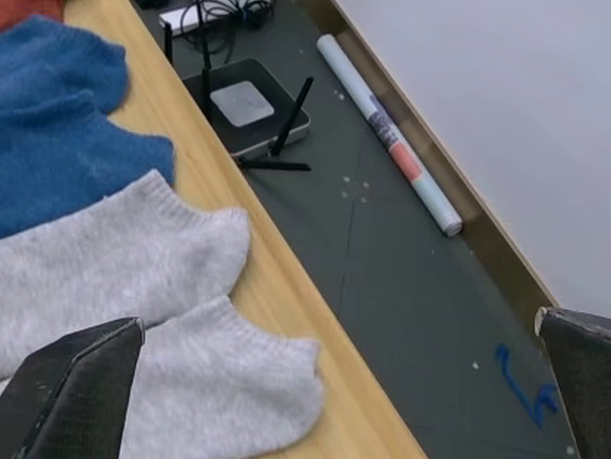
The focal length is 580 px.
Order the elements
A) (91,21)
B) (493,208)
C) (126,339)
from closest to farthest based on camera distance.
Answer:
1. (126,339)
2. (91,21)
3. (493,208)

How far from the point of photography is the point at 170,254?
0.34m

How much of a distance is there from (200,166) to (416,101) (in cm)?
99.4

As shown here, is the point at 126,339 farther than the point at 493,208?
No

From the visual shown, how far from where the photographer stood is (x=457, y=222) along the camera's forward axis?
1232 millimetres

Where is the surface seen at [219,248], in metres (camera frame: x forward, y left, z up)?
(0.344, 0.052, -0.012)

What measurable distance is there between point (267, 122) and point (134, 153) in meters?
0.85

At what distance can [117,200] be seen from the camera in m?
0.35

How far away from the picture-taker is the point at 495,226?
118.1 centimetres

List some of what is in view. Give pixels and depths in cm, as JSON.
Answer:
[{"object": "black box", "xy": [246, 100], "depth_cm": 122.5}, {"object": "grey socks", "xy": [76, 280], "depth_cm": 31.3}]

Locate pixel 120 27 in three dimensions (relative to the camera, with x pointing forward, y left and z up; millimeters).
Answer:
(458, 145, 159)

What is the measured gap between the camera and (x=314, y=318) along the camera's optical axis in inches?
13.71

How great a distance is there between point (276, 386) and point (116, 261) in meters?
0.12

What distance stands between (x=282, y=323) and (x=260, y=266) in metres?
0.04

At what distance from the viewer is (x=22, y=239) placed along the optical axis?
12.66 inches

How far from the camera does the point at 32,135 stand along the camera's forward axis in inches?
14.38

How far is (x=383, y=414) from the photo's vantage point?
1.065ft

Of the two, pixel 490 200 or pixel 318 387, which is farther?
pixel 490 200
